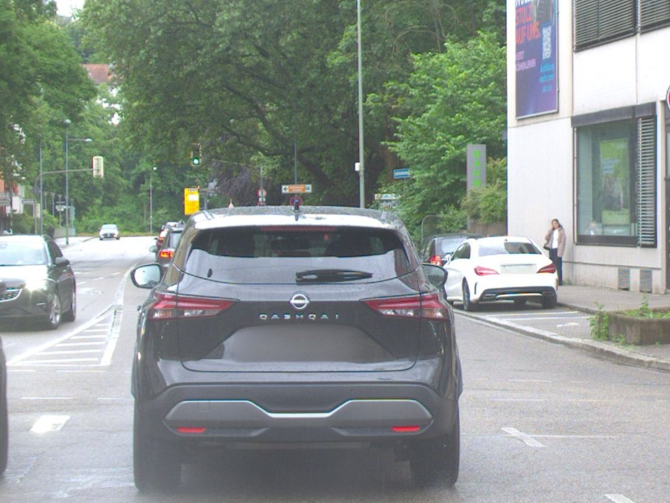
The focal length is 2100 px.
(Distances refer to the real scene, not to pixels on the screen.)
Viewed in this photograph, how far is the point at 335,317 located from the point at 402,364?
0.42 metres

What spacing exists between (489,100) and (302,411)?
188ft

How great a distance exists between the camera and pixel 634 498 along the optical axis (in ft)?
36.6

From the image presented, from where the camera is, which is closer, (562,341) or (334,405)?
(334,405)

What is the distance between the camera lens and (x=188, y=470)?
36.4 ft

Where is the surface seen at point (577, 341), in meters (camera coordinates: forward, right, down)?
(29.86, 3.45, 1.28)

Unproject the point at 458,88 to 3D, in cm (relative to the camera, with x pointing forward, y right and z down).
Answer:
(6792, 397, -524)

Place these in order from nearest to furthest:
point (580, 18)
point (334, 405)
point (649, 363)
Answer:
point (334, 405) → point (649, 363) → point (580, 18)

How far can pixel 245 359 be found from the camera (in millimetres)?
10718

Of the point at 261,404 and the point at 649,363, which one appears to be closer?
the point at 261,404

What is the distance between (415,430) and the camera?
35.4ft

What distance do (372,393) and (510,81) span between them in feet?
189

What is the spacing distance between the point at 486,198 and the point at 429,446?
163 ft

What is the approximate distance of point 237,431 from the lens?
35.2 ft

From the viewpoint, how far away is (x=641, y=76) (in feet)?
152

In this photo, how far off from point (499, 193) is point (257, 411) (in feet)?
159

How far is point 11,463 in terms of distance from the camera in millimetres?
12352

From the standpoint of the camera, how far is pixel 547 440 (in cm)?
1435

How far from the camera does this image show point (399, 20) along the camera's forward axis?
77101 millimetres

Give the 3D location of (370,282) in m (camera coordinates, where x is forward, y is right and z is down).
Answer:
(10.80, 0.18, 0.16)

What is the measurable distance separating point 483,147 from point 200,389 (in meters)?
56.5

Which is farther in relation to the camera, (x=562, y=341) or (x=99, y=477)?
(x=562, y=341)

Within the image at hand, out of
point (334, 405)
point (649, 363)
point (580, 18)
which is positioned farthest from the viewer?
point (580, 18)
